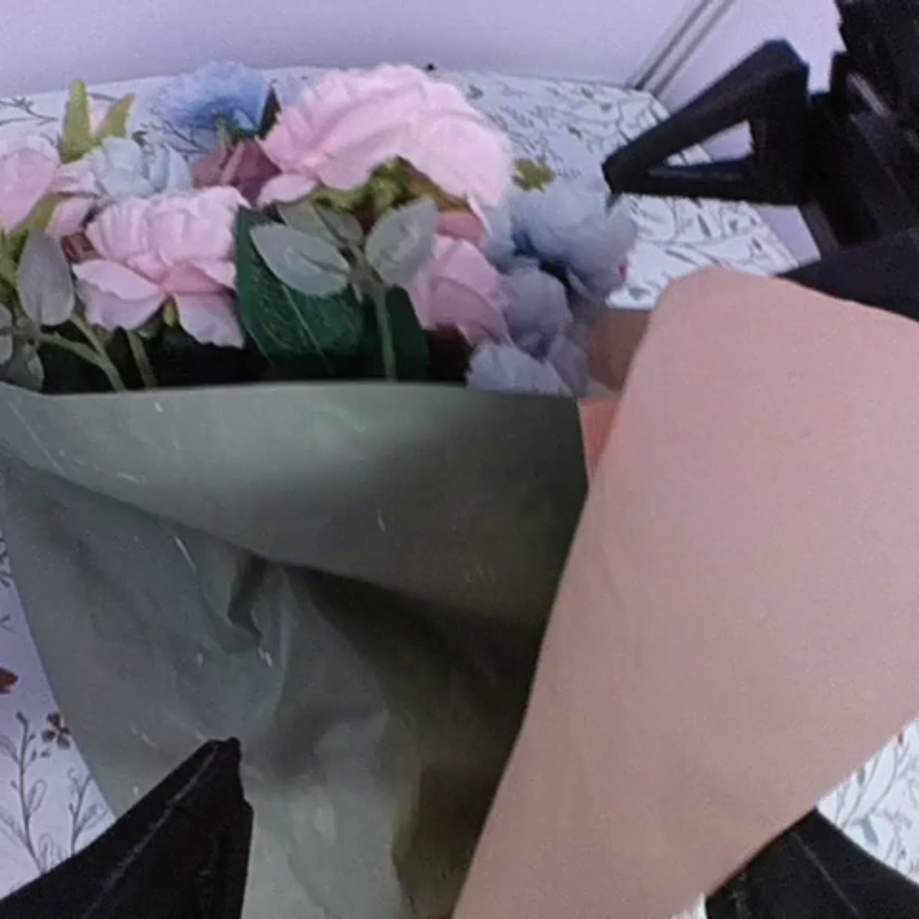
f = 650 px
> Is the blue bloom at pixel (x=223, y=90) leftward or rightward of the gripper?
left
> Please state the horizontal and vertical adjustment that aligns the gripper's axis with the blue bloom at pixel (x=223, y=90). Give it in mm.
left 135 mm; up 134 mm
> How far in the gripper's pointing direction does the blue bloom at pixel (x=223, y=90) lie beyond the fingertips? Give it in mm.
about 289 mm
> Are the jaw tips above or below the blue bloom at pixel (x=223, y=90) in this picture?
below
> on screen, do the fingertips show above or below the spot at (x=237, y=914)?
above
